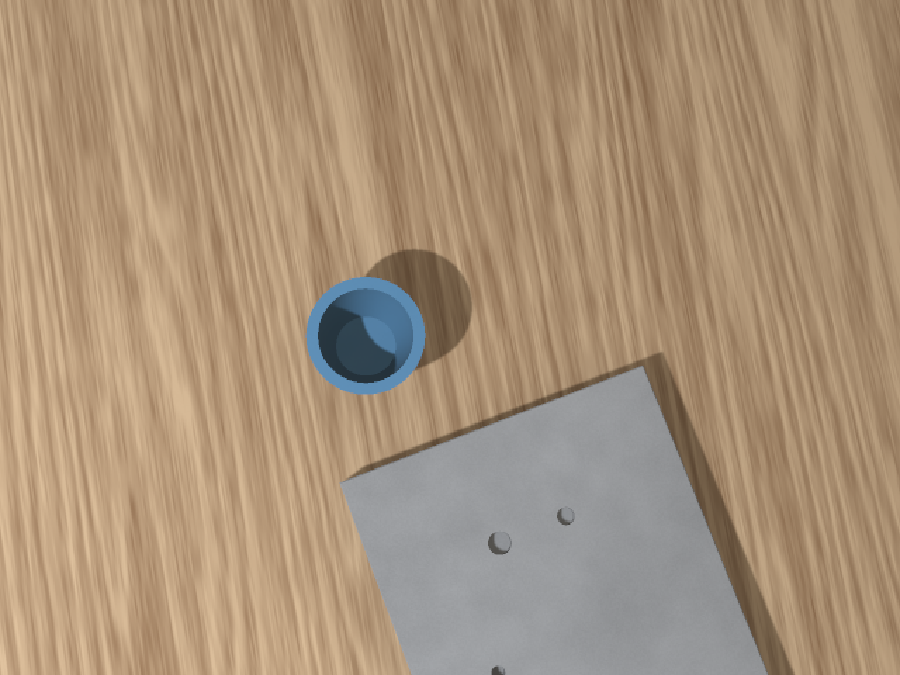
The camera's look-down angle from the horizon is 81 deg.
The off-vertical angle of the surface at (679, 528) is 90 deg.
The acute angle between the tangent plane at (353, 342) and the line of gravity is 90 deg.
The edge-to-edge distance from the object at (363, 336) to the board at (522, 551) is 0.03 m.
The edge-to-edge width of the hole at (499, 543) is 0.01 m.
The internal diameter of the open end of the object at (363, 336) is 0.04 m.
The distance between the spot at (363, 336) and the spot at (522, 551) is 0.11 m.
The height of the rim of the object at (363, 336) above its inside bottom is 0.03 m.
